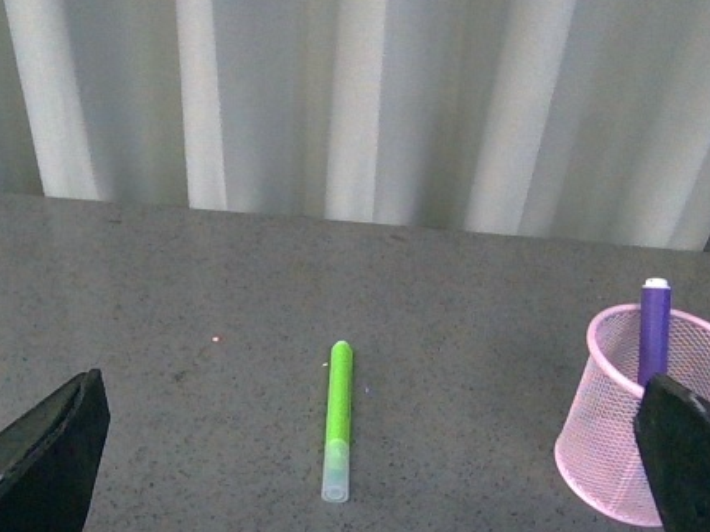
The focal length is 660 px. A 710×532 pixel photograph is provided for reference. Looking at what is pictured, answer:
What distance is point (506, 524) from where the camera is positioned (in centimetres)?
38.2

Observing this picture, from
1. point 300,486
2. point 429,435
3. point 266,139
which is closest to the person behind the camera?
point 300,486

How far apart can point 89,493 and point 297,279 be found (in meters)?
0.490

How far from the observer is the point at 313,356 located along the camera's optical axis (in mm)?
494

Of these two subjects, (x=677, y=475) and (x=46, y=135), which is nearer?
(x=677, y=475)

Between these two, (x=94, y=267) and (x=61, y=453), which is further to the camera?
(x=94, y=267)

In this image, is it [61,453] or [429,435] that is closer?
[61,453]

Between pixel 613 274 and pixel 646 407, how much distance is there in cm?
57.2

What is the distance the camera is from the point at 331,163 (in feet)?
2.156

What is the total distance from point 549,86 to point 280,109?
0.830 ft

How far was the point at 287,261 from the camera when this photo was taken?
608mm

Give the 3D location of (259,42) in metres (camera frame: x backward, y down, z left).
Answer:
(-0.599, -0.207, 0.088)

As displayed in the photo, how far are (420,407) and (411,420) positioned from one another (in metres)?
0.016

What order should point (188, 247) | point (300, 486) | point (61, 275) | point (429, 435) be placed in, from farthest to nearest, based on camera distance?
point (188, 247)
point (61, 275)
point (429, 435)
point (300, 486)

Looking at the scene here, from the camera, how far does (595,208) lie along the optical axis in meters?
0.710

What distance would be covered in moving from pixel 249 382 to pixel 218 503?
0.104m

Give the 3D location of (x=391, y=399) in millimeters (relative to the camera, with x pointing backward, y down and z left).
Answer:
(-462, 93, -25)

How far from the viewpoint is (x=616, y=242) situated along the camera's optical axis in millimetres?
719

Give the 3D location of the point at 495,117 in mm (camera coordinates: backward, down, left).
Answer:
(-630, -140, -131)

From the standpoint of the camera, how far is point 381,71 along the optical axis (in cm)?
57.6

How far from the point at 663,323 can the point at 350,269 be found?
283 millimetres

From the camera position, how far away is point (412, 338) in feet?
1.717

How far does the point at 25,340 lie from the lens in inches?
18.88
